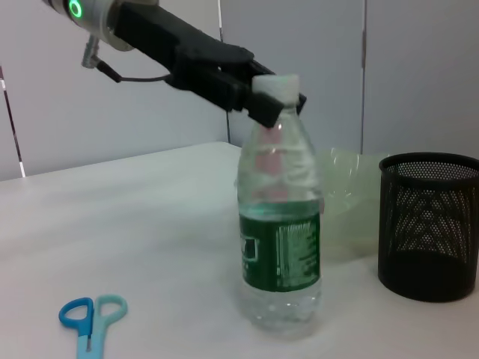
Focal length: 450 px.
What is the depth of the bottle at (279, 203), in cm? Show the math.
True size ≈ 18.9 cm
Endpoints: (276, 75), (283, 333)
Size in the image = √((283 - 276)² + (333 - 75)²) = 258 px
Depth = focal length · true size / size in the image = 450 · 18.9 / 258 = 33.0 cm
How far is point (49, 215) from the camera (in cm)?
59.7
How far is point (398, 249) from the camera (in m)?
0.370
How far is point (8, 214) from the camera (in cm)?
60.8
